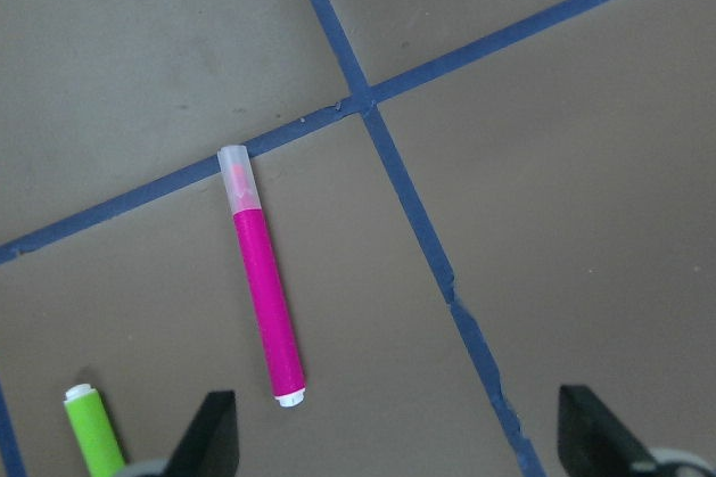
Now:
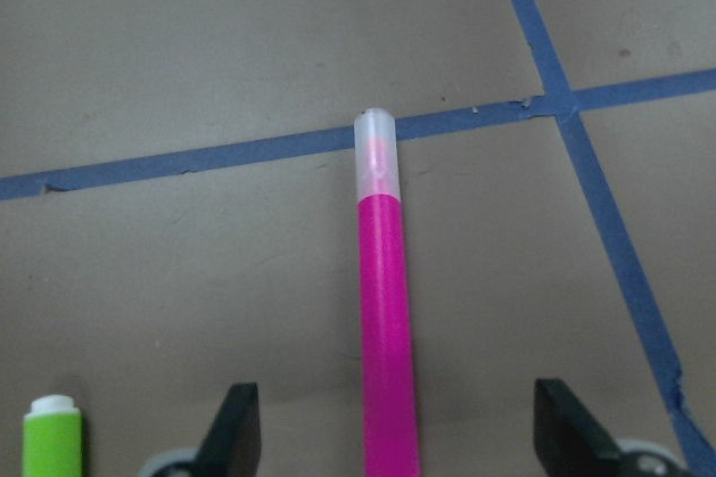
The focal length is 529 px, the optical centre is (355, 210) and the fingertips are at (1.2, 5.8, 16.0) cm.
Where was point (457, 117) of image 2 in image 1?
[291, 129]
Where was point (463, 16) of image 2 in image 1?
[281, 36]
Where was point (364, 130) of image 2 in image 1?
[225, 161]
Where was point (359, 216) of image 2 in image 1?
[236, 227]
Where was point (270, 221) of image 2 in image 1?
[179, 241]
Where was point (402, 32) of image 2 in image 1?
[237, 63]
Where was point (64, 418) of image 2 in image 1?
[89, 399]
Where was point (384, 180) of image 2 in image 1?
[245, 198]
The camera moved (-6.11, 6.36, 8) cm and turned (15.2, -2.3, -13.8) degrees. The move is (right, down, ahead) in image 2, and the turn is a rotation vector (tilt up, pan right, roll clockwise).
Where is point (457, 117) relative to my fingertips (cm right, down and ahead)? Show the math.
Same point in image 1: (291, 129)
Lens distortion: small
Without the rotation = (291, 129) rotated by (-15.2, 2.3, 13.8) degrees = (317, 259)
Shift in y = 259 − 117 = 142 px
Pixels from centre = 259 − 210 = 49 px
Depth = (focal length × move down − pixels from centre × move ahead) / shift = (529 × 6.36 − 49 × 8) / 142 = (3364.44 − 392) / 142 = 2972.44 / 142 = 20.9 cm
Right of the camera = (x − centre x) × depth / focal length = (457 − 355) × 20.9 / 529 = 4.0 cm
Down from the camera = (y − centre y) × depth / focal length = (117 − 210) × 20.9 / 529 = -3.7 cm
From the fingertips = (right, down, depth) − fingertips = (4.0, -3.7, 20.9) − (1.2, 5.8, 16.0) = (2.8, -9.5, 4.9) cm
Between the fingers? no
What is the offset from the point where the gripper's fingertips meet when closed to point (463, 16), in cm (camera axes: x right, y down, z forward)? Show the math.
Same point in image 1: (281, 36)
Lens distortion: small
Without the rotation = (281, 36) rotated by (-15.2, 2.3, 13.8) degrees = (331, 172)
Shift in y = 172 − 16 = 156 px
Pixels from centre = 172 − 210 = -38 px
Depth = (focal length × move down − pixels from centre × move ahead) / shift = (529 × 6.36 − (-38) × 8) / 156 = (3364.44 − (-304)) / 156 = 3668.44 / 156 = 23.5 cm
Right of the camera = (x − centre x) × depth / focal length = (463 − 355) × 23.5 / 529 = 4.8 cm
Down from the camera = (y − centre y) × depth / focal length = (16 − 210) × 23.5 / 529 = -8.6 cm
From the fingertips = (right, down, depth) − fingertips = (4.8, -8.6, 23.5) − (1.2, 5.8, 16.0) = (3.6, -14.4, 7.5) cm
Between the fingers? no
